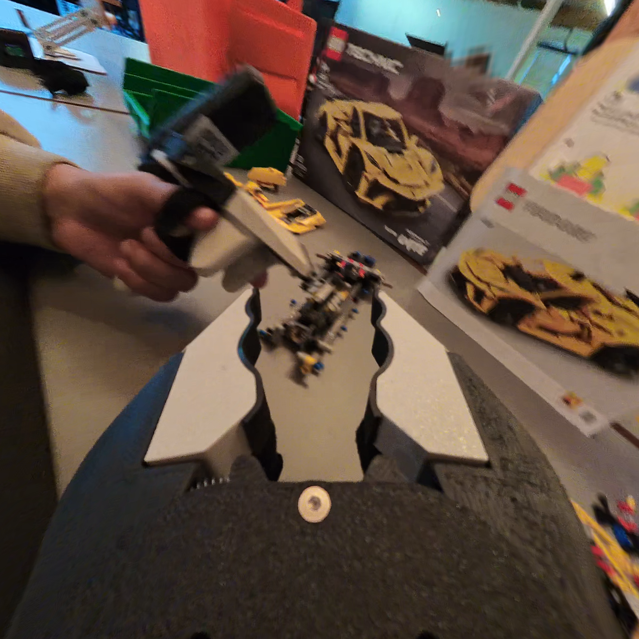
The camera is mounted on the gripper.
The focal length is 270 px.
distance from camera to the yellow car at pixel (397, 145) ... 463 mm
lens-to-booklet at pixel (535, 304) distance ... 326 mm
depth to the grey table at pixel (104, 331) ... 221 mm
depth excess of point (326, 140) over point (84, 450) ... 387 mm
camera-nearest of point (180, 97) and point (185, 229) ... point (185, 229)
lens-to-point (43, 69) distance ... 545 mm
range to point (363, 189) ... 529 mm
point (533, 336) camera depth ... 335 mm
